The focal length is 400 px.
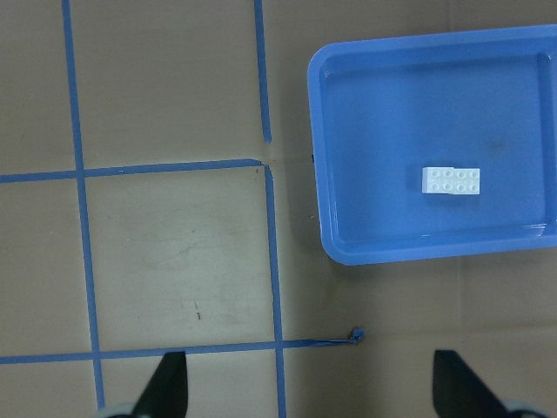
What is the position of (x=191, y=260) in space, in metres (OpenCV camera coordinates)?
(-0.119, 0.068, 0.524)

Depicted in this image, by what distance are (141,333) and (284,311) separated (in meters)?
0.190

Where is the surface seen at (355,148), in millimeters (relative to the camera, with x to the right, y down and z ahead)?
(93, -76, 514)

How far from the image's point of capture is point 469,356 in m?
0.530

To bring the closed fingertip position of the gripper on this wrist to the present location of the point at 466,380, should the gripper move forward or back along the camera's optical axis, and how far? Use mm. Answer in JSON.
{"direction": "back", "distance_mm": 39}

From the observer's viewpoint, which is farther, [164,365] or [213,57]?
[213,57]

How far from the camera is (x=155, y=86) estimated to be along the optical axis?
51.2 centimetres

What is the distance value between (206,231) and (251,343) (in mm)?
160

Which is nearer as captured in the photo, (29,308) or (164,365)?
(164,365)

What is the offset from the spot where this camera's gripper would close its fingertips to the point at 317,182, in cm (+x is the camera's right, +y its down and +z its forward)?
(3.0, -9.0, 32.6)

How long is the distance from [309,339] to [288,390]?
7.5cm

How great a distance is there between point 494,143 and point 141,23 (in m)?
0.473

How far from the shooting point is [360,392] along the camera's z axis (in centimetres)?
53.3

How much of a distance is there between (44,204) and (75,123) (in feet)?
0.368

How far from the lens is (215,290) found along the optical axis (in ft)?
1.727

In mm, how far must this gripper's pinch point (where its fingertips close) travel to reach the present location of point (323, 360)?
399

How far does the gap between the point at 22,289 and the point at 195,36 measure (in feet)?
1.310

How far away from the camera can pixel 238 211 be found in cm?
52.0

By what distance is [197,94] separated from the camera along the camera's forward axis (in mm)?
512

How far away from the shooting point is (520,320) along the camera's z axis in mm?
526

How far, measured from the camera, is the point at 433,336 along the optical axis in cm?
52.8

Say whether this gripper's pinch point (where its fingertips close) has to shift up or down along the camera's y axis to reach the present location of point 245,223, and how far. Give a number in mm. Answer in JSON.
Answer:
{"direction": "up", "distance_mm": 39}

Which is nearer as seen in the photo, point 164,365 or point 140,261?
point 164,365

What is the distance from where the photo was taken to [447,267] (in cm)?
52.3

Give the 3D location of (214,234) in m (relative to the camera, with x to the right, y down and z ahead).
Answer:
(-0.088, 0.034, 0.522)
